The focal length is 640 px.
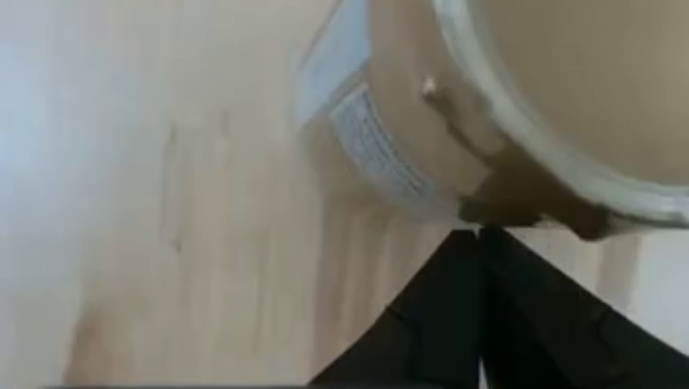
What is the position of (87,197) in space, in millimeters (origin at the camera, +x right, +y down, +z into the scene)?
(-59, 0, 158)

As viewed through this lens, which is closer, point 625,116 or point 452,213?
point 625,116

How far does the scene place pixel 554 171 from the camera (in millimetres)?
66

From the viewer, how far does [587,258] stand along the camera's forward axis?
183 millimetres

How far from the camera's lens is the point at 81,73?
0.520 feet

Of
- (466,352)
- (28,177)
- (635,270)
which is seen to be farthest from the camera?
(635,270)

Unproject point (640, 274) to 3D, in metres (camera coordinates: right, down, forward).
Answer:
(0.091, 0.025, 0.186)

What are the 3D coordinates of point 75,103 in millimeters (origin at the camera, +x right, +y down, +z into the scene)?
(-63, -22, 158)

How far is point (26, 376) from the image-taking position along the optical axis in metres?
0.15

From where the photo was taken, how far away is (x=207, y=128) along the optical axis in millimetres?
164

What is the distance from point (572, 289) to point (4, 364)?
0.426ft

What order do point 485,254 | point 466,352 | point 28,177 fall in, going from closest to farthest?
point 466,352
point 485,254
point 28,177

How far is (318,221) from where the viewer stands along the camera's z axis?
0.17 meters

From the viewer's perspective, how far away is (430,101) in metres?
0.07

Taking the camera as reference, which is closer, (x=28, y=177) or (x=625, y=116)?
(x=625, y=116)

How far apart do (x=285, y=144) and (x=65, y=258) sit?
57mm

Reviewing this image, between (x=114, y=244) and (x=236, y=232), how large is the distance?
0.091 feet

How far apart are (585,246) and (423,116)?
12.3 centimetres

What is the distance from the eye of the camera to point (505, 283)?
82 millimetres

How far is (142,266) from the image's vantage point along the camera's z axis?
0.16 metres

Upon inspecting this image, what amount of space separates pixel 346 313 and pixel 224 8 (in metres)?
0.09

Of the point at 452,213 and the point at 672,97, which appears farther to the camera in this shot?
the point at 452,213

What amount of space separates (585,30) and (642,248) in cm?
13.8
